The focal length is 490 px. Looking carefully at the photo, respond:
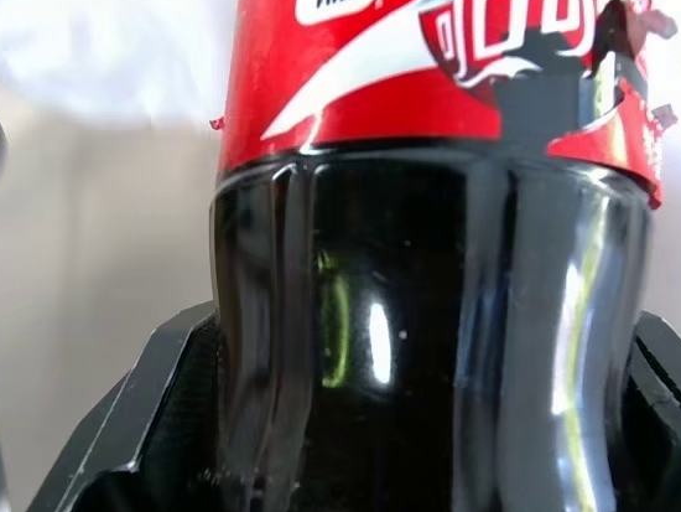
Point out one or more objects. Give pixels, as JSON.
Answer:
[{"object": "bottle", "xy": [425, 282]}]

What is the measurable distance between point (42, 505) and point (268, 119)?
0.170 ft

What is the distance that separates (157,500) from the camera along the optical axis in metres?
0.057

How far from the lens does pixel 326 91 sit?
0.189 ft

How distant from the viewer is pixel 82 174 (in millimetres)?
253

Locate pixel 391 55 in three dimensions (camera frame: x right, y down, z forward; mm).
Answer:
(6, -23, 56)

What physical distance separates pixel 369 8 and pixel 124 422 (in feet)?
0.188

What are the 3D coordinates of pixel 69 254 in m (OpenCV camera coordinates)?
(-0.133, -0.001, 0.238)

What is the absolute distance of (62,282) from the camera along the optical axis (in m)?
0.234

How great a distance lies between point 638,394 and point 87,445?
0.070m

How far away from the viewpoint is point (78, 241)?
0.240 meters

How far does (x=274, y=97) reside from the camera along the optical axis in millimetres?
61

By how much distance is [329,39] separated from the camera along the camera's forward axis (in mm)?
58

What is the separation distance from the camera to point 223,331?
0.206 ft
